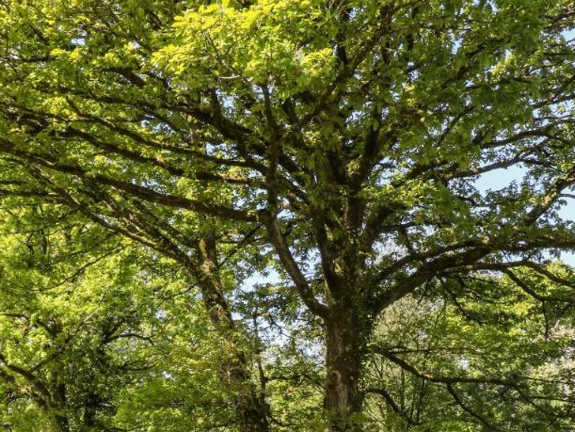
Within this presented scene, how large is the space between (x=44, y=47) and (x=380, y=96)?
4421mm

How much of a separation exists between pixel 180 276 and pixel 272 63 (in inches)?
410

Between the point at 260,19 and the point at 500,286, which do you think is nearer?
the point at 260,19

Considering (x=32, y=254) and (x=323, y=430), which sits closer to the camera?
(x=323, y=430)

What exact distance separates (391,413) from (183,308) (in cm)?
836

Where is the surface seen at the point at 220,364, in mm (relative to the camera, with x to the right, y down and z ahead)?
(-1267, 2822, 12952)

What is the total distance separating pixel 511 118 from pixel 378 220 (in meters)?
4.77

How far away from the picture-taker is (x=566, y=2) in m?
10.9

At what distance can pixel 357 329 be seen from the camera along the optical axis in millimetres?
12491

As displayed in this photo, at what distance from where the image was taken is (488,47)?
8.38 meters

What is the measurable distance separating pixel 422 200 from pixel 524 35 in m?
3.79

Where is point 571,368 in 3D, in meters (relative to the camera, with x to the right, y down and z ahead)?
(5.53, 3.02, 14.05)

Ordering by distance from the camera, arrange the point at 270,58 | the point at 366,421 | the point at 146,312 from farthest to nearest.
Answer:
the point at 146,312 > the point at 366,421 > the point at 270,58

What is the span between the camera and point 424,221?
13580 millimetres

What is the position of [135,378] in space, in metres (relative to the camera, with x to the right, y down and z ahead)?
(-4.76, 5.08, 21.06)

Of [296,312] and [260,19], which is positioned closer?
[260,19]

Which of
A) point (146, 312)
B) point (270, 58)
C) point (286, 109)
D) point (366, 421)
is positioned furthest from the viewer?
point (146, 312)

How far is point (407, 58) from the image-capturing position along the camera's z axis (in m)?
9.37

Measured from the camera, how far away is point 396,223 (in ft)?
45.0

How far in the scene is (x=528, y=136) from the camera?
448 inches

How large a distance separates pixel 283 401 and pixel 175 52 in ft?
29.6

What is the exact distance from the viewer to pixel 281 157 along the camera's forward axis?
35.9ft

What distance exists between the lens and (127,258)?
1756 centimetres
